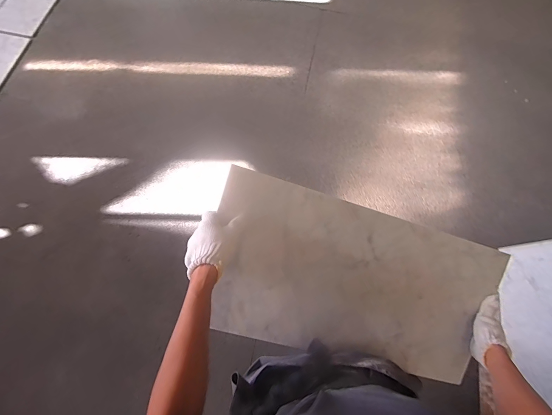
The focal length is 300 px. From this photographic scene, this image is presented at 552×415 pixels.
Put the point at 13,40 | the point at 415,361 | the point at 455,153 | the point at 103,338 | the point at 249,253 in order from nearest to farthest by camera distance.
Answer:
the point at 249,253 < the point at 415,361 < the point at 103,338 < the point at 455,153 < the point at 13,40

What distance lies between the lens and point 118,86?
1698 millimetres

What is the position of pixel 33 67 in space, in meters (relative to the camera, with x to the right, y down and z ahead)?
(-1.452, -0.835, 1.785)

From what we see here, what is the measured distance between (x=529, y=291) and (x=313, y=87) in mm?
1458

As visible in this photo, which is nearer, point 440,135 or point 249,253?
point 249,253

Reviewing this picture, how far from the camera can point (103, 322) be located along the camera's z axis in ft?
4.608

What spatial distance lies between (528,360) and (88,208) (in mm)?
1929

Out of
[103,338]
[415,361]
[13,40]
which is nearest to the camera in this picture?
[415,361]

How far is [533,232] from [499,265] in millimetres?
1144

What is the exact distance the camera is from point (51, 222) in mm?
1442

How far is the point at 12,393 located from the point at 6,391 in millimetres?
24

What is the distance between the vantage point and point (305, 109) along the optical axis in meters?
1.876

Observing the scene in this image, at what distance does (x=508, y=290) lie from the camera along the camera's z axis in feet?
3.855

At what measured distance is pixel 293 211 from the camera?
0.543 m

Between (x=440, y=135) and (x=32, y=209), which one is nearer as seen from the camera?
(x=32, y=209)

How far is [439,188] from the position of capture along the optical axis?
162.7 cm

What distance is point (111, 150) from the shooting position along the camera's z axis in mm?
1600

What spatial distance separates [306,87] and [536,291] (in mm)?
1489

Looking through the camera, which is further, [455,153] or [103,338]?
[455,153]

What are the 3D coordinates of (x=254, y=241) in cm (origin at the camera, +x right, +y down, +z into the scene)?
(-3.8, 6.1, 54.2)

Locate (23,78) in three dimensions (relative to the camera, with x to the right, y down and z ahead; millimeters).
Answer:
(-1478, -751, 1744)

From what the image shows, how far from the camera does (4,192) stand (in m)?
1.508

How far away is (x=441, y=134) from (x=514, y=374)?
4.843 ft
